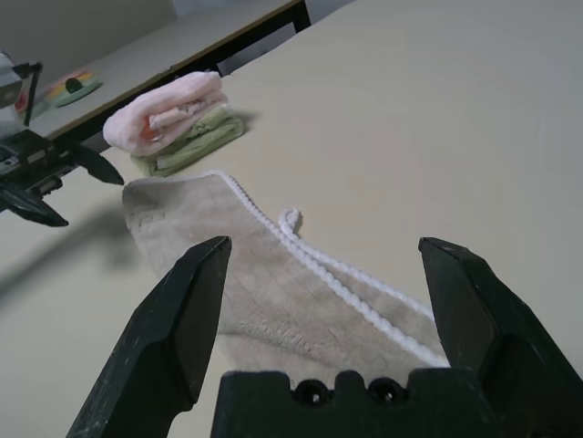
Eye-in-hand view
How far away from the viewer does pixel (x=271, y=367) sit? Answer: around 243 millimeters
Estimate the real-world distance between the towel located at (x=272, y=291) and pixel (x=294, y=287). Answer: around 19 millimeters
In this picture, how far from the camera is the towel located at (x=272, y=291)? Answer: around 293 millimeters
How far does the camera sit from pixel (x=152, y=58)? Answer: around 1343 millimeters
Can you estimate how far pixel (x=254, y=343) is from pixel (x=67, y=22)? Answer: around 2215 millimeters
